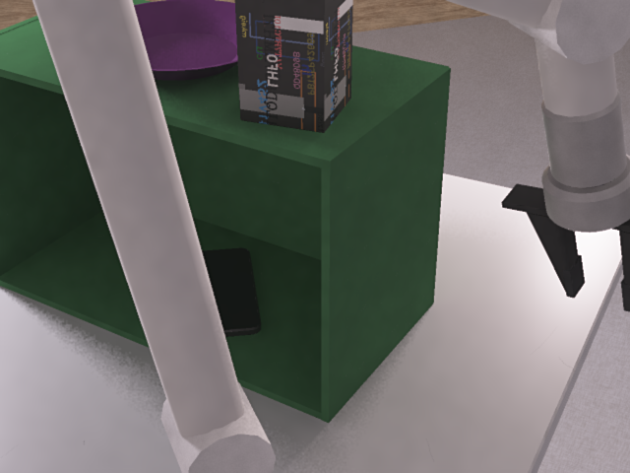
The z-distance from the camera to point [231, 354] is 92.3 centimeters.
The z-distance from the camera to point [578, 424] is 200.4 centimeters.
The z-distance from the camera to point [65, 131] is 105.8 centimeters.
